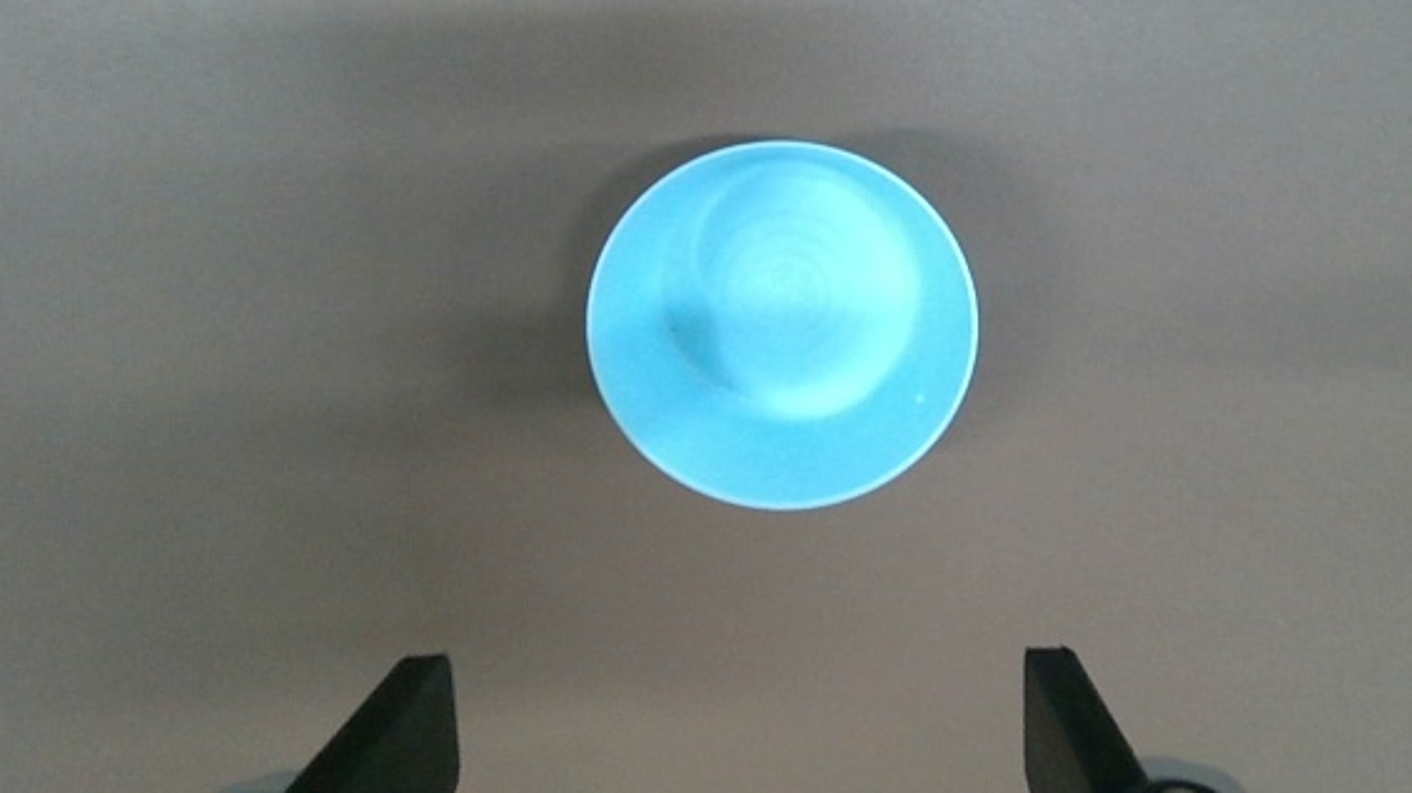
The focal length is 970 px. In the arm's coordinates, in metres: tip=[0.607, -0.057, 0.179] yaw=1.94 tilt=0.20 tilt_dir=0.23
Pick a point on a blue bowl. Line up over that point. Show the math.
Blue bowl: pixel (784, 295)
Where the gripper would land: (783, 321)
Offset right in the image ≈ 0.001 m
Offset up in the image ≈ 0.010 m
Image right, in the arm's axes = (cos(yaw), sin(yaw)) = (cos(1.94), sin(1.94)) = (-0.361, 0.933)
Image up, in the arm's axes = (-sin(yaw), cos(yaw)) = (-0.933, -0.361)
Move = offset right × image right + offset up × image up = 0.001 × (-0.361, 0.933) + 0.010 × (-0.933, -0.361) = (-0.010, -0.003) m
Goal = tip + move = (0.607, -0.057) + (-0.010, -0.003) = (0.597, -0.060) m
Length of the move = √((-0.010)² + (-0.003)²) = 0.010 m
Lined up before moving (within 0.02 m)? 0.010 < 0.02, so yes
